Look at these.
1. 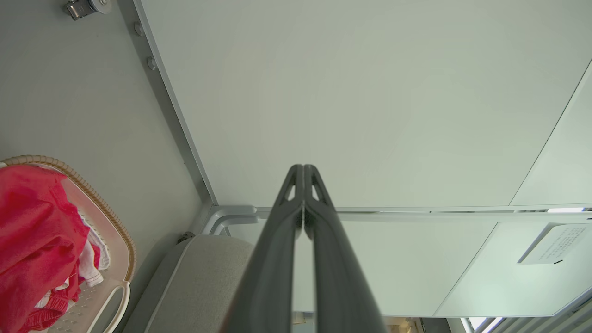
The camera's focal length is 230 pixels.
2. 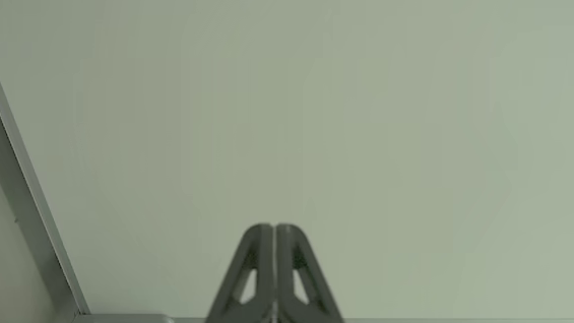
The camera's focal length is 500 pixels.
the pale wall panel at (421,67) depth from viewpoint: 633 millimetres
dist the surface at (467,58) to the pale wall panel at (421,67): 54 millimetres
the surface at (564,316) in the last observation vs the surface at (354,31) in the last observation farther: The surface at (564,316) in the last observation
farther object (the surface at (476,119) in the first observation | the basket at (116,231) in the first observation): The surface at (476,119) in the first observation
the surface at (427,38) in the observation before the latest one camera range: 516 millimetres
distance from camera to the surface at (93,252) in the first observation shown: 378 millimetres
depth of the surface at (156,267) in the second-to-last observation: 682 millimetres
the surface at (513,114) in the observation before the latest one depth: 600 millimetres
